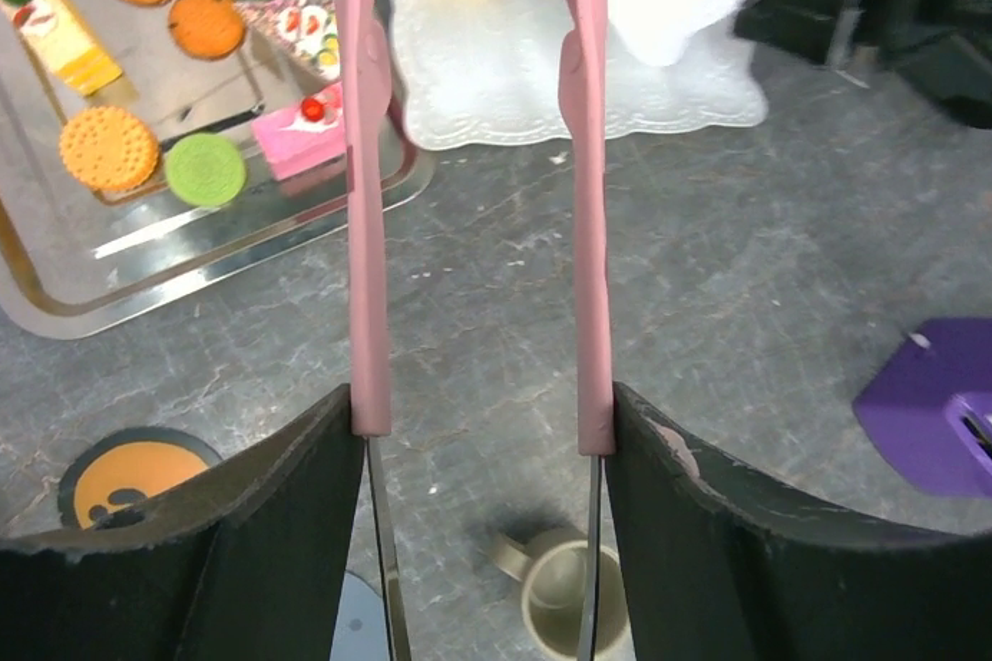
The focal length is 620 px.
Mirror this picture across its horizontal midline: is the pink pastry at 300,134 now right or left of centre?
Left

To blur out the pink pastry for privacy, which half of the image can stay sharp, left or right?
Right

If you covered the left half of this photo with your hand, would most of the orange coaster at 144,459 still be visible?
No

